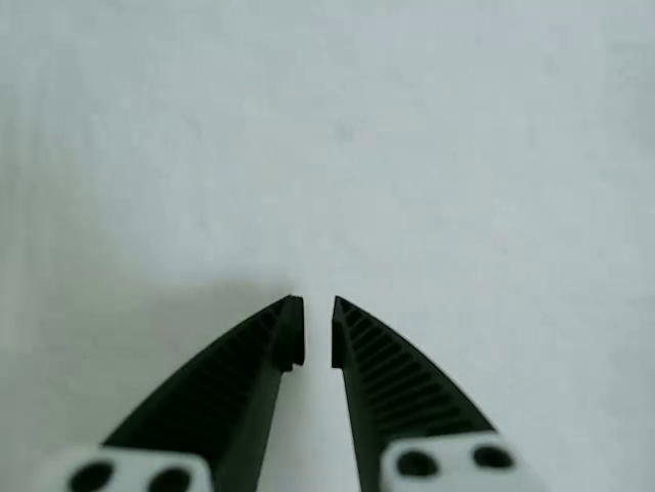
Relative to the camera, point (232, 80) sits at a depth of 18.7 centimeters.
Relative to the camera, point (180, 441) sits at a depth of 8.1 centimeters.
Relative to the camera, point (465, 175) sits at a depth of 18.8 centimeters.
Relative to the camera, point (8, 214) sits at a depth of 17.6 centimeters.
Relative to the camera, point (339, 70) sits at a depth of 18.9 centimeters.
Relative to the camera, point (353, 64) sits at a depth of 19.0 centimeters.
